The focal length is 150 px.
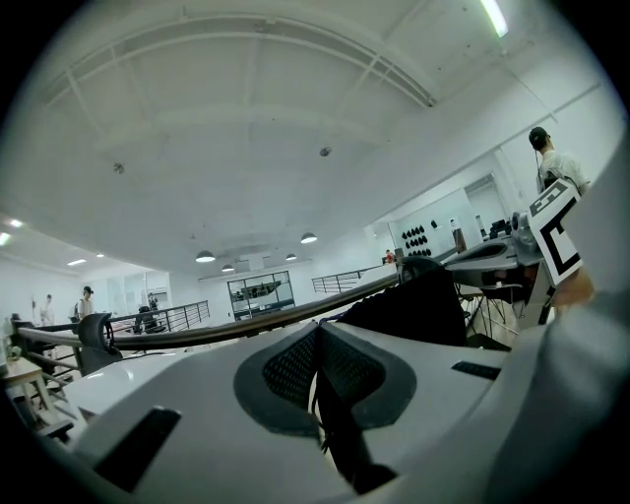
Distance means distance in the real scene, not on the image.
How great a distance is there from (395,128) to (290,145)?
2.153 metres

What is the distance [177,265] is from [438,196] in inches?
333.32

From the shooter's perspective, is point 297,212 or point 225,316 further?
point 225,316

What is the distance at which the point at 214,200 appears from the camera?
2.896 metres

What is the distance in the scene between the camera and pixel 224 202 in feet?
10.156

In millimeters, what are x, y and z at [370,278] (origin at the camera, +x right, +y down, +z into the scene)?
(1095, 551, 2876)

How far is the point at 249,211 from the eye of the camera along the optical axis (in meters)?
3.731

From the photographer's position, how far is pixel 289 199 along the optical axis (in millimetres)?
3812

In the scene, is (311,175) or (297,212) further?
(297,212)

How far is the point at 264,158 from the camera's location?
8.066 ft

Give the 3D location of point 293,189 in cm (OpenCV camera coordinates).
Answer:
(-55.5, -151.7, 348.9)

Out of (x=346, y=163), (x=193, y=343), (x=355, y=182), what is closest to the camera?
(x=193, y=343)

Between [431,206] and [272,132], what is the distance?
457.6cm

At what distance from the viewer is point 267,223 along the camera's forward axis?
14.959ft

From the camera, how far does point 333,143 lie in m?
2.492

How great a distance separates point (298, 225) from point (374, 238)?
101.27 inches

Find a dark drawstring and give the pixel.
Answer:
[333, 433]

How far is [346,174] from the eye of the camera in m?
3.447
